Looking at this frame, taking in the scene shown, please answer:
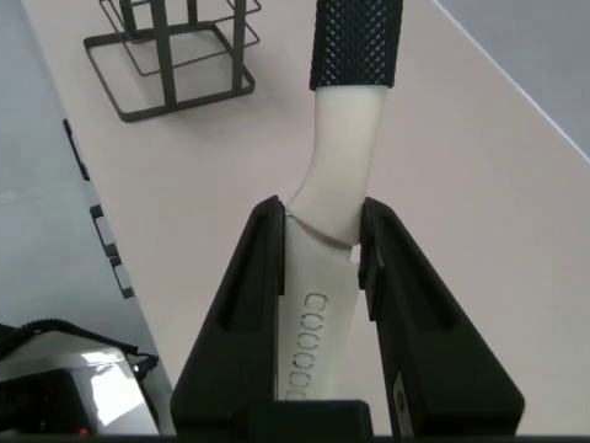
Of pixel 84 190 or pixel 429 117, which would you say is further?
pixel 84 190

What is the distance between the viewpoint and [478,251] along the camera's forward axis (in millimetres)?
359

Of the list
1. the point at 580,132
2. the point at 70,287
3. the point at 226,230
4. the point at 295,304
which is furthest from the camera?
the point at 70,287

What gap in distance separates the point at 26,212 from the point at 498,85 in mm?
1161

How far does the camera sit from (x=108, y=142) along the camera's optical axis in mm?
352

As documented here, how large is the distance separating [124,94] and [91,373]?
0.58 m

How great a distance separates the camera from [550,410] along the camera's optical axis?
30.5 cm

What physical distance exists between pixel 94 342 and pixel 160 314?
1.882ft

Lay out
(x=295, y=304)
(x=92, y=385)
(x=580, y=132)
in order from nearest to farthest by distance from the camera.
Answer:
(x=295, y=304), (x=580, y=132), (x=92, y=385)

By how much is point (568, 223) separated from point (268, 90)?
1.066ft

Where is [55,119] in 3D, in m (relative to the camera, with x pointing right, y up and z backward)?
(-0.742, 0.315, -1.238)

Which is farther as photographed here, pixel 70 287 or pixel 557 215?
pixel 70 287

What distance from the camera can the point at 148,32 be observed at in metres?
0.41

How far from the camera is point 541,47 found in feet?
1.72

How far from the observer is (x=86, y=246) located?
106.3cm

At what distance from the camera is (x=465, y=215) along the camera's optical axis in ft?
1.23

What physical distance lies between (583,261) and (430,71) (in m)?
0.26

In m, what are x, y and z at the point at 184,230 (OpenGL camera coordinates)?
(-0.089, -0.007, -0.325)

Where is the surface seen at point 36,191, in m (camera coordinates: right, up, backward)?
(-0.726, 0.085, -1.119)

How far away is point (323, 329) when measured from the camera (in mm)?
129

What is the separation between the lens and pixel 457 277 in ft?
1.13

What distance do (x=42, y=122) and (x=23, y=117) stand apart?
59 mm

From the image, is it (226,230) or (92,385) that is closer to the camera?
(226,230)
